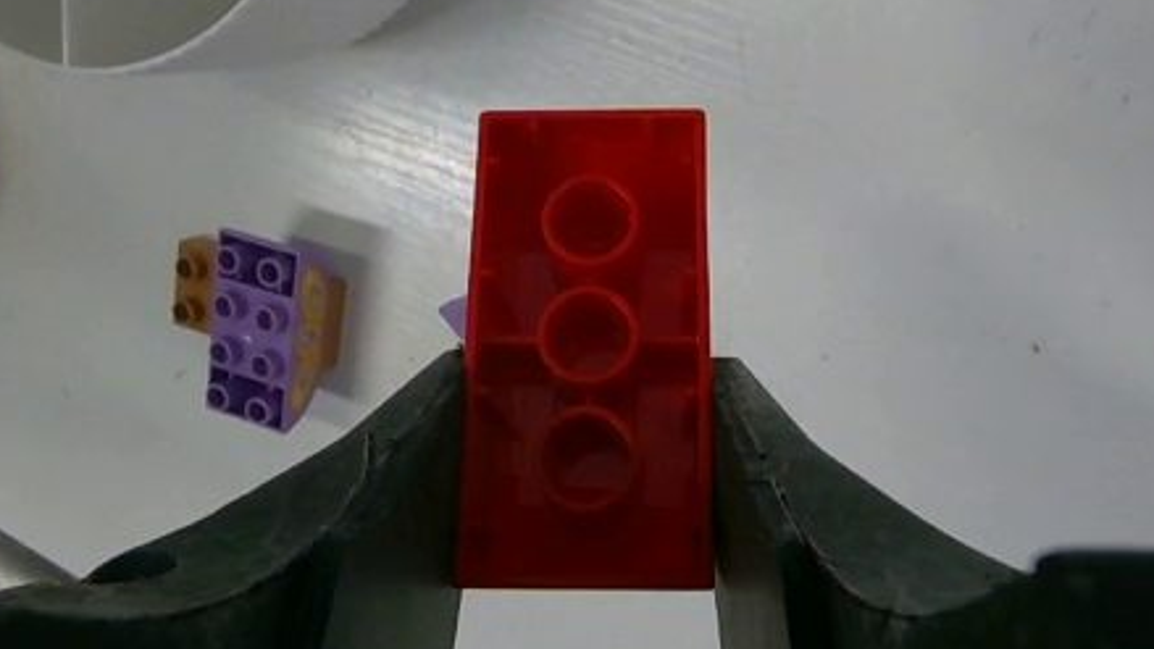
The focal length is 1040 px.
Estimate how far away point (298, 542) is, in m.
0.081
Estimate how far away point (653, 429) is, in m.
0.130
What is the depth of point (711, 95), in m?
0.301
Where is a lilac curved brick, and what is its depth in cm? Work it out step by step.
Location: (272, 311)
Opposite edges: (210, 325), (322, 340)
Size in the image = sqrt((322 - 210)^2 + (340 - 325)^2) = 113 px
Actual size: about 3.6 cm
Depth = focal length * actual size / size in the image = 1040 * 3.6 / 113 = 33.1 cm
